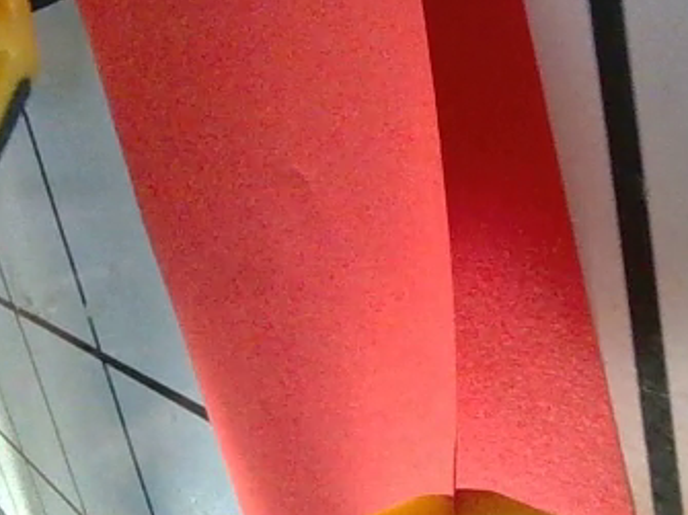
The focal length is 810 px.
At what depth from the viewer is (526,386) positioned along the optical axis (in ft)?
0.319

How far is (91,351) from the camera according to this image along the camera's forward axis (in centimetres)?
26.6

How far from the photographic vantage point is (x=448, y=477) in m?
0.116

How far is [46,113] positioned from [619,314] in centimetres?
17.9

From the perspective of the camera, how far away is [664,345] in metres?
0.081

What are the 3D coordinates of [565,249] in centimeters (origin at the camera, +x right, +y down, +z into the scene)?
(2.4, -0.1, 8.6)

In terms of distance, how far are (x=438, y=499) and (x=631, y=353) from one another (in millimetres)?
26

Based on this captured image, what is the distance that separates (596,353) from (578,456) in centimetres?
1.5

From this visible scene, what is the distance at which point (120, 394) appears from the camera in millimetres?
256

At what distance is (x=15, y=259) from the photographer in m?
0.306

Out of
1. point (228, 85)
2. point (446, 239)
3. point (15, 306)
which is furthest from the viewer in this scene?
point (15, 306)

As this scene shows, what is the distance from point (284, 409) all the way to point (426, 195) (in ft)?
0.231

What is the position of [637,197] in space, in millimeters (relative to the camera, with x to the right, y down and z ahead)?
(29, -6, 77)

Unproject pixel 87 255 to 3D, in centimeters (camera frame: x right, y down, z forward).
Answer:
(-7.1, -0.1, 23.5)

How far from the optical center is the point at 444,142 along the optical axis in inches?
3.68

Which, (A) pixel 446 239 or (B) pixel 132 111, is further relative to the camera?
(B) pixel 132 111

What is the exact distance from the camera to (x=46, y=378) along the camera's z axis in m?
0.334

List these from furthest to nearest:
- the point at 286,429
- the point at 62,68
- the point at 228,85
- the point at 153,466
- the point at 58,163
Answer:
the point at 153,466 → the point at 58,163 → the point at 62,68 → the point at 286,429 → the point at 228,85

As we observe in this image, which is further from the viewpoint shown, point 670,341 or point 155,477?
point 155,477

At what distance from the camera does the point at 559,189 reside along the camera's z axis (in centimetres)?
8.5

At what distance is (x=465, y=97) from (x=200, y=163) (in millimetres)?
71

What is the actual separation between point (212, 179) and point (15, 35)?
40 millimetres
